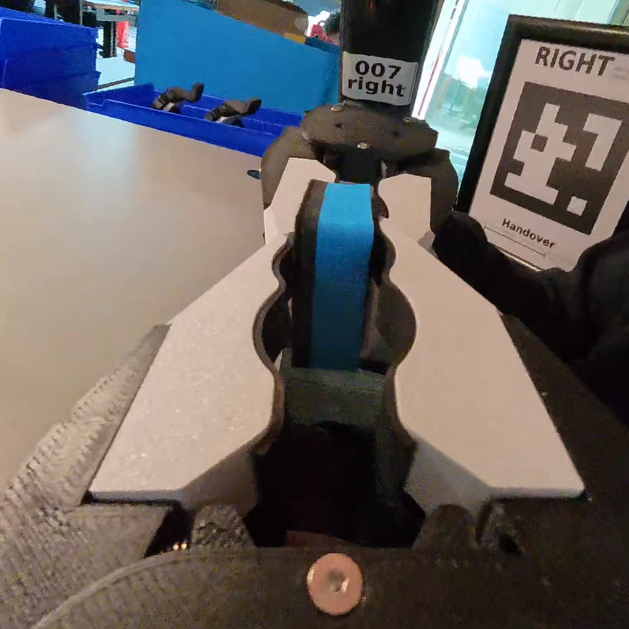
Measured in 3D, the distance from the grey table seen at [28, 206] to the spot at pixel [62, 168] is 9.0 centimeters.
Measured in 3D, the distance from the black backing seen at [306, 294] to the framed marker sign seen at [570, 142] is 53.9 centimeters.
Measured in 3D, the distance from the spot at pixel [403, 138] to the spot at pixel [275, 202] is 8.2 centimeters.
